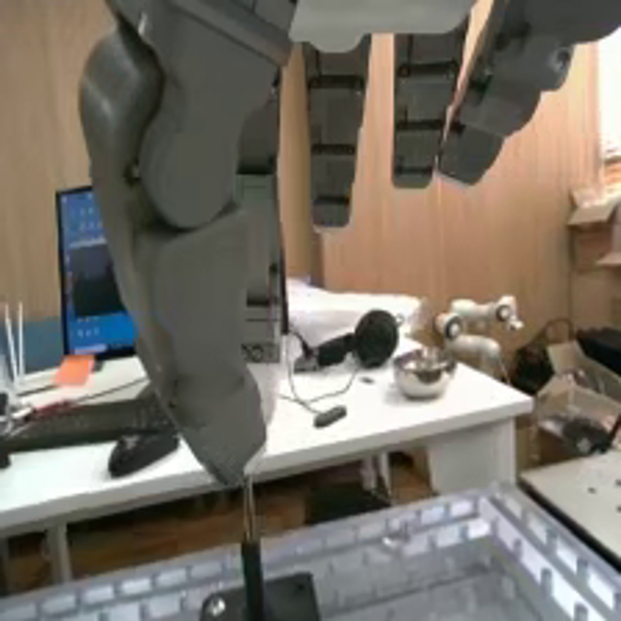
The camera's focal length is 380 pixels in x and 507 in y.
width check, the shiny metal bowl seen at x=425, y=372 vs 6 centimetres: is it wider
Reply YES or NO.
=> YES
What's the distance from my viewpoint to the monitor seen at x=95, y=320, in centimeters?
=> 90.1 centimetres
